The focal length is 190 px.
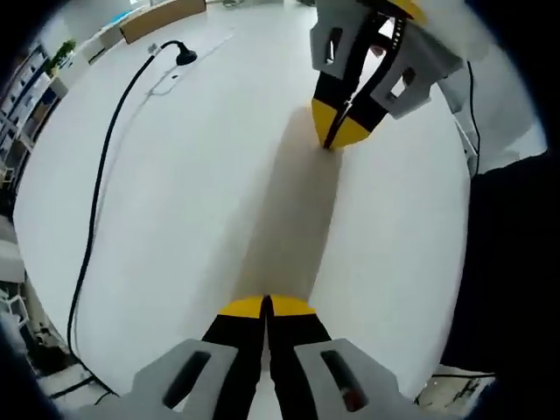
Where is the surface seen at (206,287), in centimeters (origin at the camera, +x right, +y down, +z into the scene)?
(-5.8, 6.5, 14.0)

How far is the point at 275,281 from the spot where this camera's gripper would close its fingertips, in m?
0.023

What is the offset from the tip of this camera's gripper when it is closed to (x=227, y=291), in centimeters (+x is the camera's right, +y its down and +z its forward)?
(-3.6, 1.7, 1.6)

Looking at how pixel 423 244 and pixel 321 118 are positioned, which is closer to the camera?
pixel 321 118

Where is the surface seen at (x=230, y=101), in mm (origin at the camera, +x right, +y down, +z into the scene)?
(-51, -128, 186)

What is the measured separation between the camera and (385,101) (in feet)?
0.278

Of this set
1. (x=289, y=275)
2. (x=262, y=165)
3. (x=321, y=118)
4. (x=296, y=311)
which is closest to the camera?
(x=296, y=311)

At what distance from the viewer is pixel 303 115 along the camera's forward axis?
0.613ft

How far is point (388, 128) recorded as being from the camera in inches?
7.74

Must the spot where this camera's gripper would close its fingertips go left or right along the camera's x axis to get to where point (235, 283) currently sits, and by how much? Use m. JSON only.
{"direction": "left", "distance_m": 0.029}

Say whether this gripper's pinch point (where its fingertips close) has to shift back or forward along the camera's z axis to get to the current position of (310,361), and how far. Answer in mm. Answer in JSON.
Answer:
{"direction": "back", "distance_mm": 79}

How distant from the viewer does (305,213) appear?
16.1cm

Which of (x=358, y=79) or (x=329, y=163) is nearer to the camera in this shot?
(x=358, y=79)

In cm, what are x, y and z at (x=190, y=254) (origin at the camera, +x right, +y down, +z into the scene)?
(-7.2, 3.7, 14.6)

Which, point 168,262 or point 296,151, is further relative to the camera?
point 296,151

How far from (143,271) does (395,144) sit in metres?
0.321

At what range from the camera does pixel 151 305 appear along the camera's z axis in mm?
130

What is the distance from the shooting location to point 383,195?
0.562ft

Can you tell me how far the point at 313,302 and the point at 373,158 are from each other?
16.2 cm

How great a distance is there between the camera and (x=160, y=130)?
17.2 centimetres

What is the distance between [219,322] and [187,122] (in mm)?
199

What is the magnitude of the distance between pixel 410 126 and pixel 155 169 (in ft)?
1.145

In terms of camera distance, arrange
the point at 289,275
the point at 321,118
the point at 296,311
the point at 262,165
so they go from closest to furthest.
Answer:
the point at 296,311 < the point at 321,118 < the point at 289,275 < the point at 262,165

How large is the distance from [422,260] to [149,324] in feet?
0.989

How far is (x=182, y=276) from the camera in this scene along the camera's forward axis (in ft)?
0.459

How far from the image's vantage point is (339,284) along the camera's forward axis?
14.8cm

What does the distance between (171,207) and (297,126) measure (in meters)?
0.152
